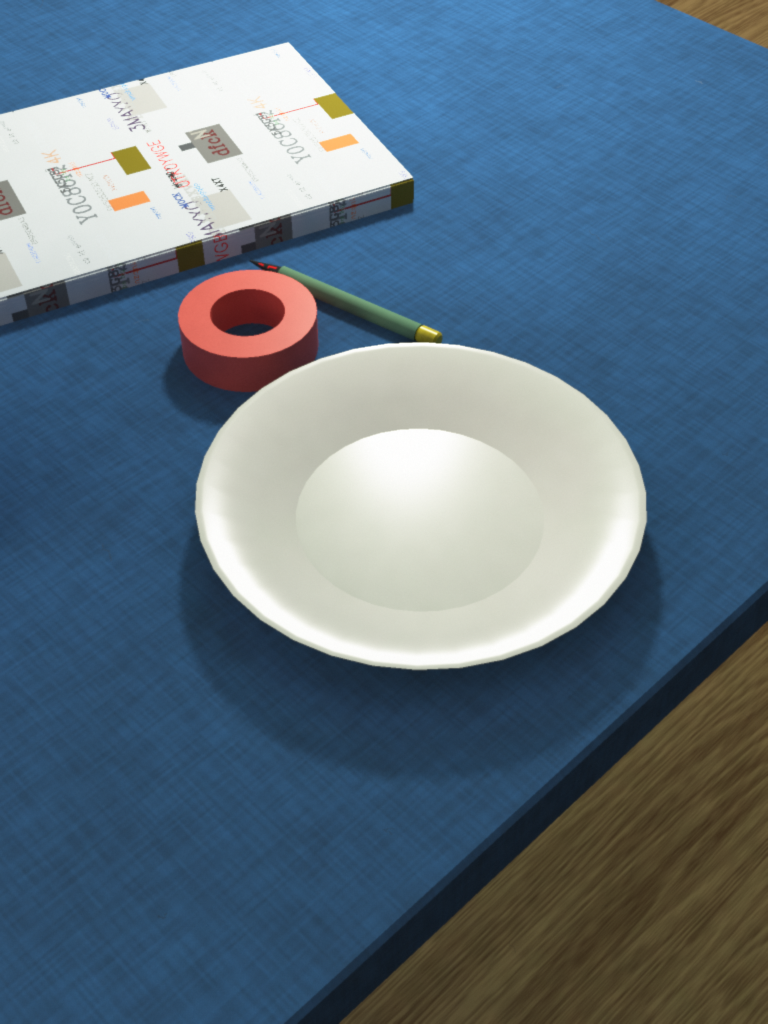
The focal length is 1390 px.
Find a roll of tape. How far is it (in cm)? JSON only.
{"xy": [245, 307], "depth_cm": 60.8}
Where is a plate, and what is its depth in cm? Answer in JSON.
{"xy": [420, 506], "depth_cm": 53.3}
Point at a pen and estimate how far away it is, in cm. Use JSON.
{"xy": [359, 306], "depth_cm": 61.2}
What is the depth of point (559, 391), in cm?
55.7
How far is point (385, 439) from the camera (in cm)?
55.8
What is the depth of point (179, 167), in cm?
67.4
